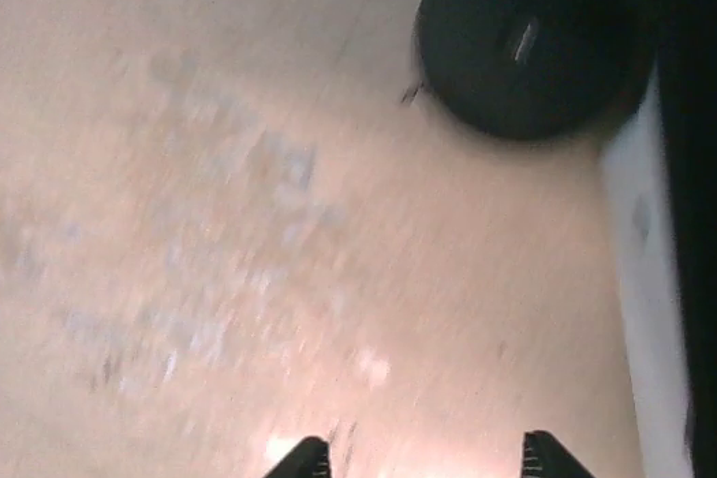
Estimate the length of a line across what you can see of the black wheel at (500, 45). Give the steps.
Actual size: about 7.1 cm
Edge pixels: (417, 45), (634, 45)
Size in the image = 634 - 417 = 217 px
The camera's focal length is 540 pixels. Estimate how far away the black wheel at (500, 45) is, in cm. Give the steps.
Distance = focal length * actual size / size in the image = 540 * 7.1 / 217 = 17.7 cm
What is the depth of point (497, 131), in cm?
17.8
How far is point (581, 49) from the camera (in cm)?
17.2
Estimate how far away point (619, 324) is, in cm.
18.2
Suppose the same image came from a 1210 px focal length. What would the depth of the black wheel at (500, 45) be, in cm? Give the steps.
Distance = focal length * actual size / size in the image = 1210 * 7.1 / 217 = 39.6 cm
